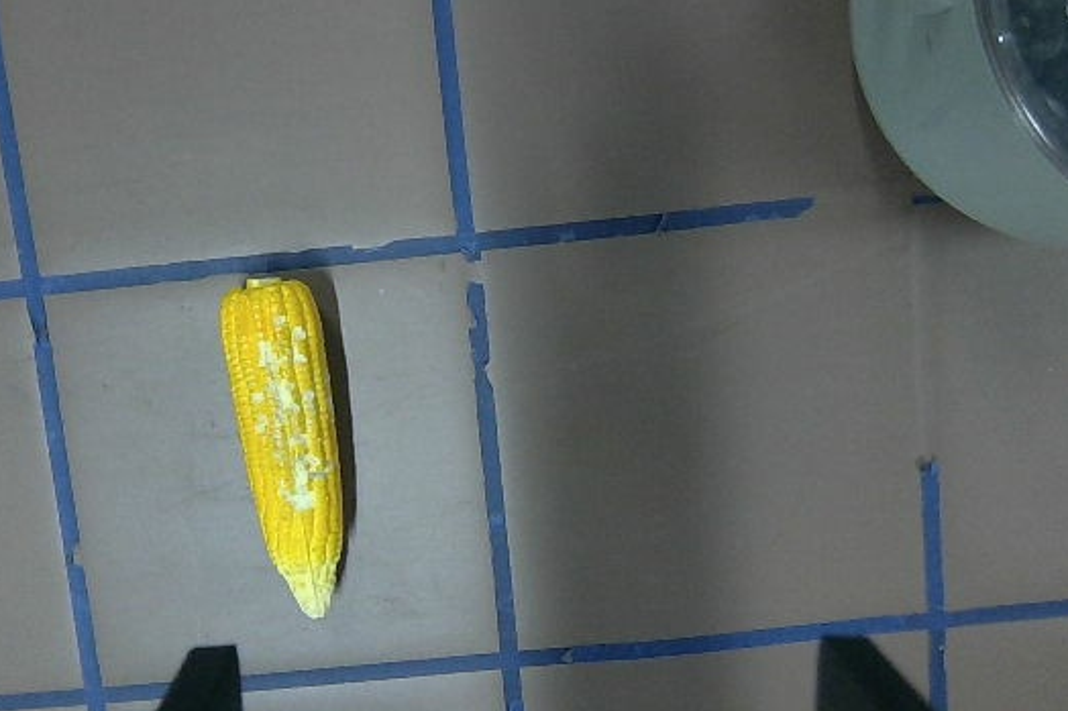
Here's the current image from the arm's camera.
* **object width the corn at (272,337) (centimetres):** 4.6
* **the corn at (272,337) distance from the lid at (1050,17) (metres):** 0.366
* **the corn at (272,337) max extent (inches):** 7.2
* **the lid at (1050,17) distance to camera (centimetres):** 38.1
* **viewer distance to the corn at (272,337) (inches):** 18.4
